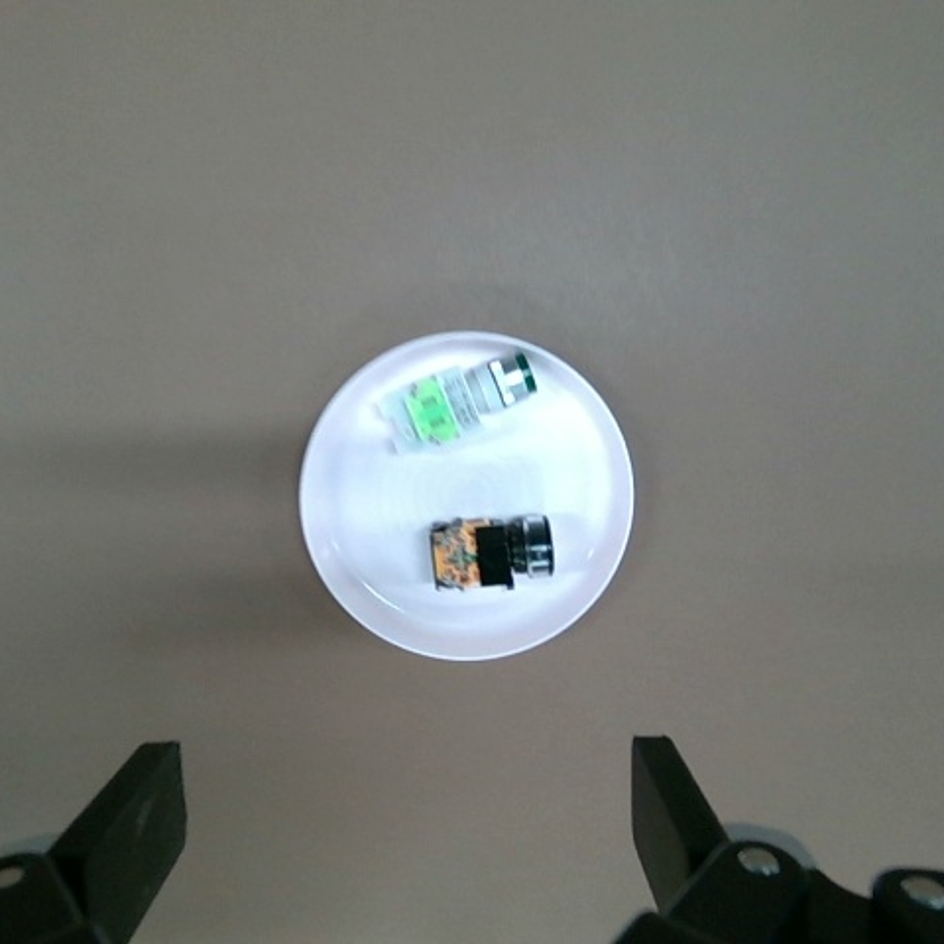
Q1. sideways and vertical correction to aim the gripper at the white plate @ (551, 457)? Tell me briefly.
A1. I'd say 2.7 in to the right and 1.5 in up.

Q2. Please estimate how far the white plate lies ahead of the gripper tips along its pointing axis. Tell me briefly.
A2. The white plate is 10.9 in ahead.

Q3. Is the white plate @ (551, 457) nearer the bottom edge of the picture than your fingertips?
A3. No.

